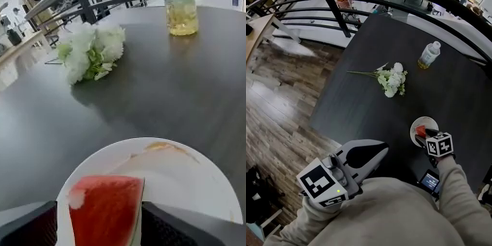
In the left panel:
- farther from camera (the small white plate located at (195, 172) vs the red watermelon wedge located at (101, 234)): The small white plate.
- closer one (the point at (150, 104), the point at (37, 112)): The point at (150, 104).
- camera range to the point at (177, 131): 0.152 m.
- Euclidean the point at (37, 112)–the red watermelon wedge located at (101, 234): 0.252 m.
- depth at the point at (49, 174): 0.159 m.
- closer to camera (the point at (80, 57) vs the point at (125, 95)): The point at (125, 95).
- direct distance the small white plate located at (195, 172)–the point at (150, 104): 0.097 m.
